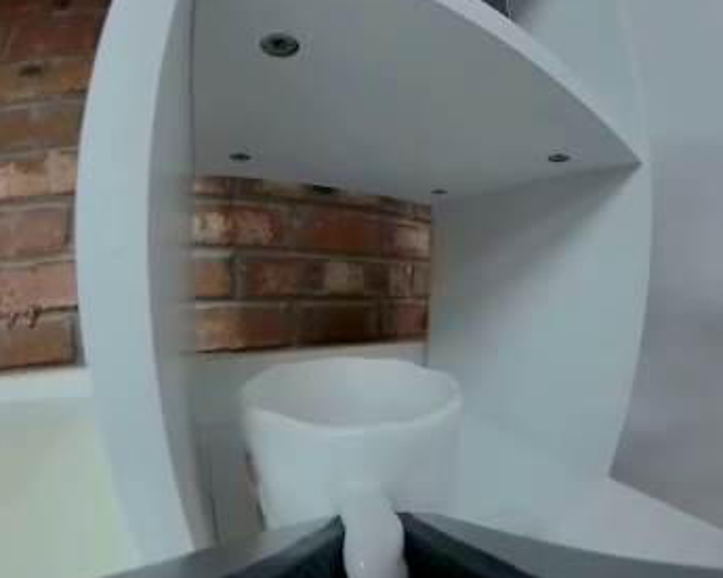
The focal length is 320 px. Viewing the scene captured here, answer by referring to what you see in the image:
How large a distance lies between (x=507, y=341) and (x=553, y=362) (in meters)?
0.051

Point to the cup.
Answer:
[347, 425]

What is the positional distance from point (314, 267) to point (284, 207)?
0.083 metres

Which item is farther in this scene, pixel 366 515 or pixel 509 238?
pixel 509 238

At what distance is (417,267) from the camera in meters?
0.486

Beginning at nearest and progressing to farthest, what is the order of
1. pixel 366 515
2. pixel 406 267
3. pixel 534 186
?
pixel 366 515, pixel 534 186, pixel 406 267

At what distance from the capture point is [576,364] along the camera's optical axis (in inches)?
8.59

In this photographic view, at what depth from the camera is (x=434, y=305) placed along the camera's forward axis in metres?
0.377

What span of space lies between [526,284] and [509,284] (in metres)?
0.019

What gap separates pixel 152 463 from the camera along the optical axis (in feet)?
0.189

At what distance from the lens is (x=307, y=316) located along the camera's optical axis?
0.403m

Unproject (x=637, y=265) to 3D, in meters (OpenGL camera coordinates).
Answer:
(0.190, 0.026, -0.184)

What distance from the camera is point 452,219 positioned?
1.142ft

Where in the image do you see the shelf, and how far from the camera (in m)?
(387, 80), 0.144 m

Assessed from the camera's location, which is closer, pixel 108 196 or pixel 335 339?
pixel 108 196

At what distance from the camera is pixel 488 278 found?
304 mm

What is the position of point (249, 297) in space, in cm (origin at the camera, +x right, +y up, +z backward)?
(-13.2, -0.7, -36.8)

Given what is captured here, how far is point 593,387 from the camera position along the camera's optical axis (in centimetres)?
20.4

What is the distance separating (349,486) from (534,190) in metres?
0.271
